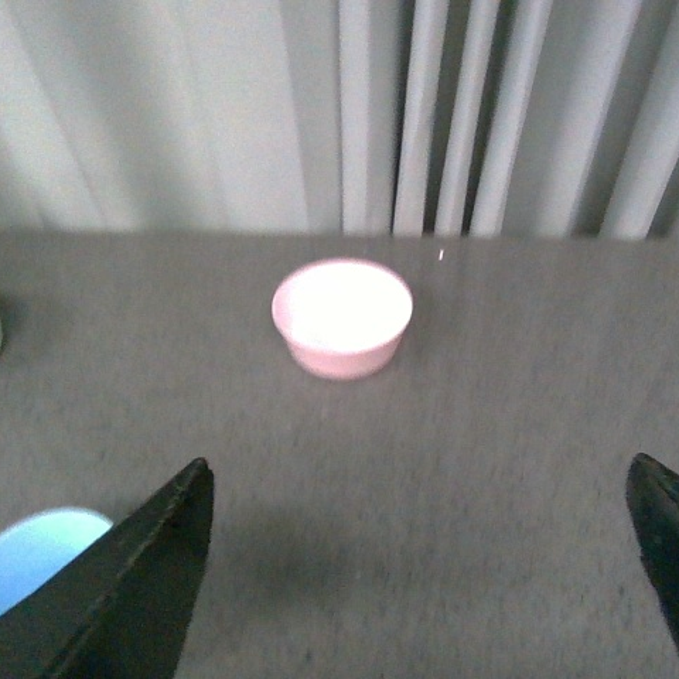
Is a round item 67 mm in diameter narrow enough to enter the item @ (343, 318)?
Yes.

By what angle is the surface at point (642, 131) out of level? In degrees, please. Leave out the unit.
87

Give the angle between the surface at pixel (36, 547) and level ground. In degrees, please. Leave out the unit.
74

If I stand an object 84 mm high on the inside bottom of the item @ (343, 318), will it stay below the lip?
No.

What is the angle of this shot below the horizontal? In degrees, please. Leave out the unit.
43

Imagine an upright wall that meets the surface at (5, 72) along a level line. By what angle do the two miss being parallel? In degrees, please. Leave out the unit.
4

